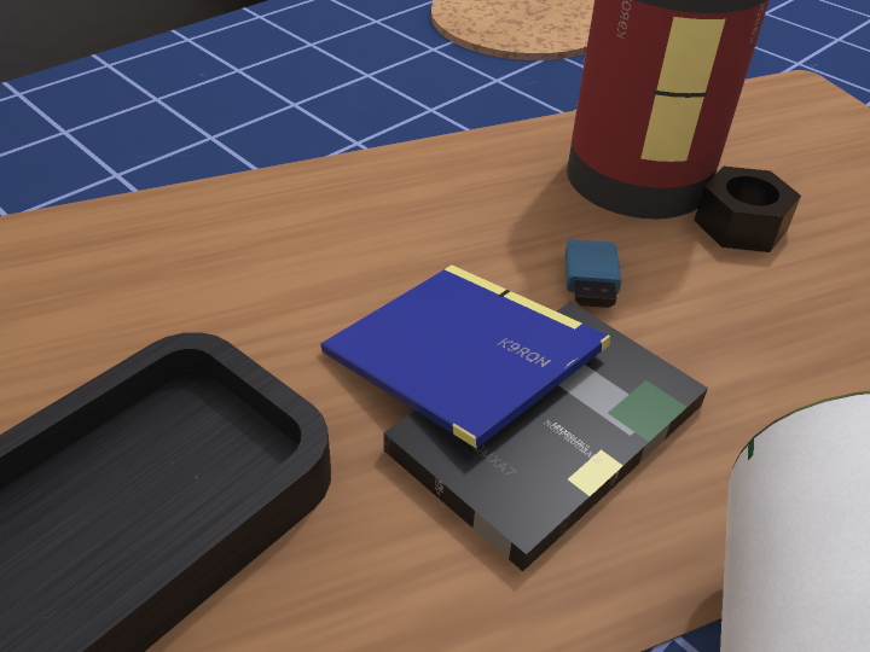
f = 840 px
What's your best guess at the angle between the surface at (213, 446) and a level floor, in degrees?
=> 0°
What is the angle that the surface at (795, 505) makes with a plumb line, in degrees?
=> 34°
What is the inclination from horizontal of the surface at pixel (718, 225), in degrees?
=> 90°
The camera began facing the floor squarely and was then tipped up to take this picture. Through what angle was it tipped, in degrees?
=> 47°
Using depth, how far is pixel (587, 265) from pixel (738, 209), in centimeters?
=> 6.4 cm
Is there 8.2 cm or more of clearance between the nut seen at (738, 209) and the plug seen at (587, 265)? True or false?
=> false
